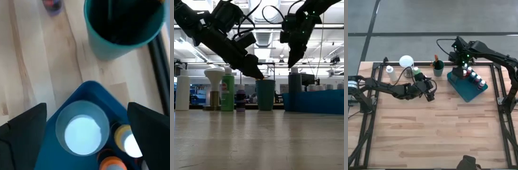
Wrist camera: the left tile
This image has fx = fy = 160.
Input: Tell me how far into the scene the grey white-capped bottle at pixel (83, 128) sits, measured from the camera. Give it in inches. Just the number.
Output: 4.6
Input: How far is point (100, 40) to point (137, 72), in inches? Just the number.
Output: 5.7
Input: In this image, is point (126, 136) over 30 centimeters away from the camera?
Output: no
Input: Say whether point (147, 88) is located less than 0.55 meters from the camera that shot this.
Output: yes
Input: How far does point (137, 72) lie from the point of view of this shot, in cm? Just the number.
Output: 28.6
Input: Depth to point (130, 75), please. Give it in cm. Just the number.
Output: 28.5
